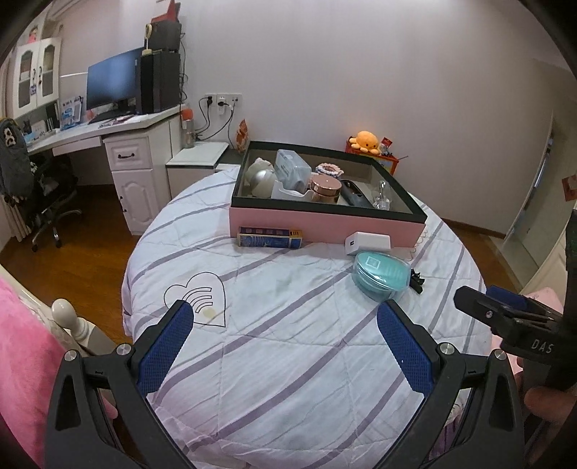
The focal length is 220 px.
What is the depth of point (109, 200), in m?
1.488
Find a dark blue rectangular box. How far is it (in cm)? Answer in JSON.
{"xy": [269, 237], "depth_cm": 27.1}
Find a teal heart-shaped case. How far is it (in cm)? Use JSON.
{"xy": [381, 276], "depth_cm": 22.4}
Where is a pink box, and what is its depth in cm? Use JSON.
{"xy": [325, 218], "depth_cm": 27.4}
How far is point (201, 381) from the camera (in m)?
0.144
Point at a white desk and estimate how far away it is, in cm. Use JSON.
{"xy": [119, 144], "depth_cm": 83.2}
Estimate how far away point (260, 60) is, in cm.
104.6
